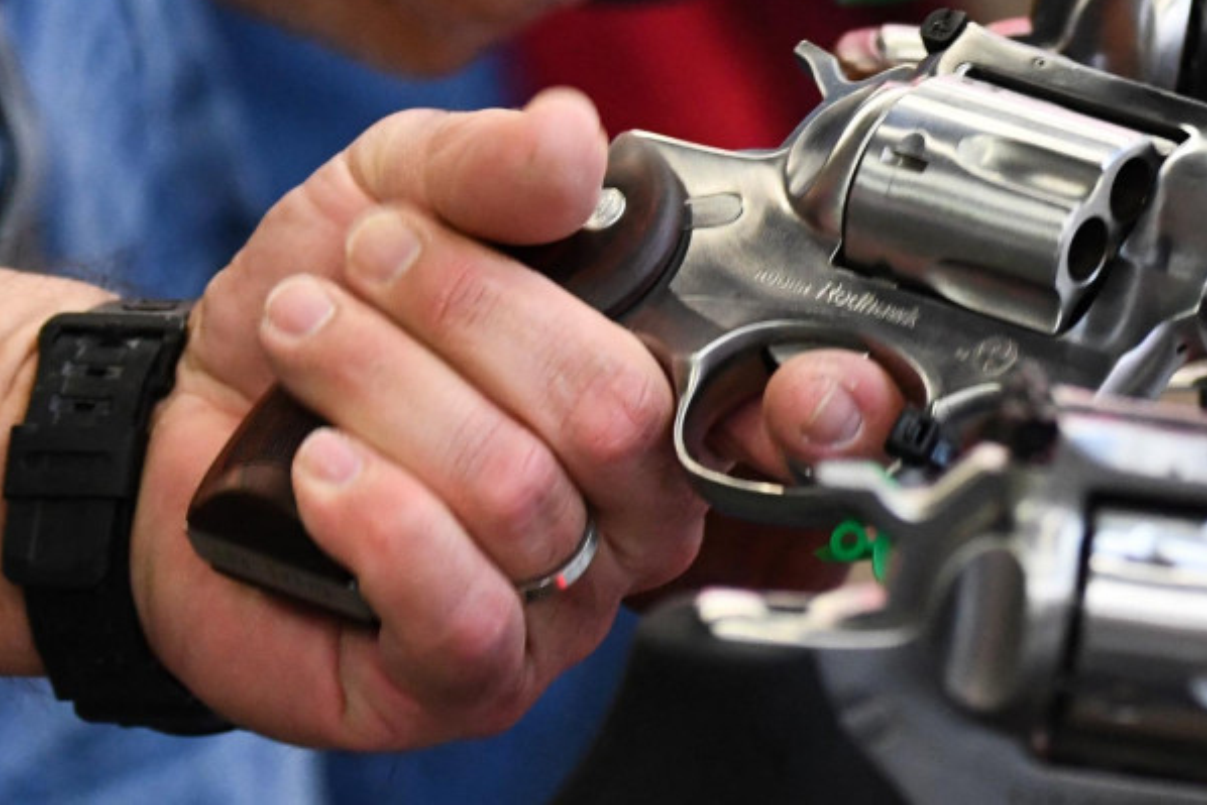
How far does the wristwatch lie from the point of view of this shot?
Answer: Roughly 20.8 inches from the viewpoint.
